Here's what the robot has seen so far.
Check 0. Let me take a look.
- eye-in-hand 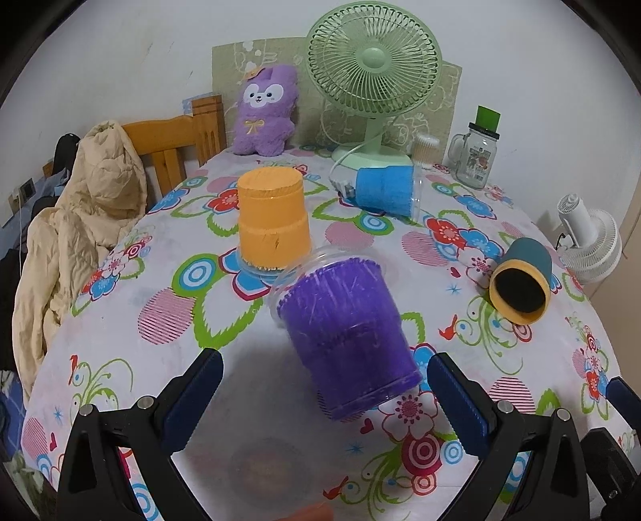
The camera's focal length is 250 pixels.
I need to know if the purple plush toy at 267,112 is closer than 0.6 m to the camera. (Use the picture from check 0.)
yes
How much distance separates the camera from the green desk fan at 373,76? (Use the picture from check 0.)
Its depth is about 0.267 m.
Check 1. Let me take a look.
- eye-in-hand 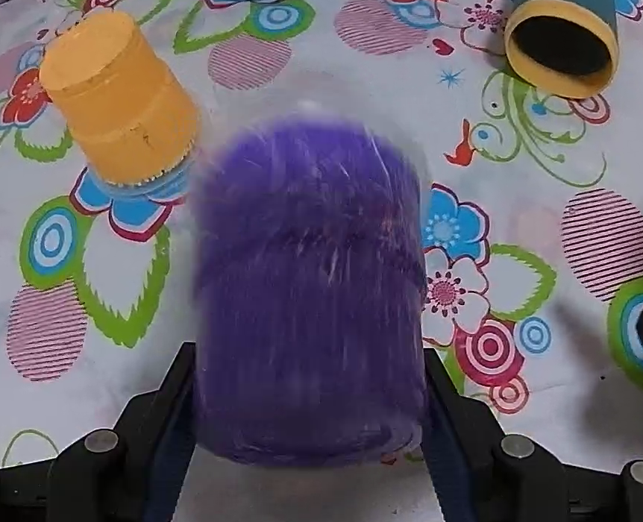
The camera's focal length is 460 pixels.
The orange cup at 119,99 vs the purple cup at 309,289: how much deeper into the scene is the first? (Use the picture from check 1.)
I'd say 0.097 m.
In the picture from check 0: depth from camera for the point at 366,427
Roughly 0.129 m.
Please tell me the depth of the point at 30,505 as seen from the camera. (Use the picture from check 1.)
0.062 m from the camera.
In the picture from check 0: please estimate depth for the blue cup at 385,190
Maybe 0.271 m.
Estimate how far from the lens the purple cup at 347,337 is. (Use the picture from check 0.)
Somewhere near 0.109 m.
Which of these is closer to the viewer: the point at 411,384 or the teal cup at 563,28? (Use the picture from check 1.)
The nearer one is the point at 411,384.
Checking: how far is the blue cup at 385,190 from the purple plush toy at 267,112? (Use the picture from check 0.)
Just about 0.326 m.
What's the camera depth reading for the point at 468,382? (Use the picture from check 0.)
It's 0.079 m away.
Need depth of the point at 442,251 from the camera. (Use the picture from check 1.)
The depth is 0.203 m.
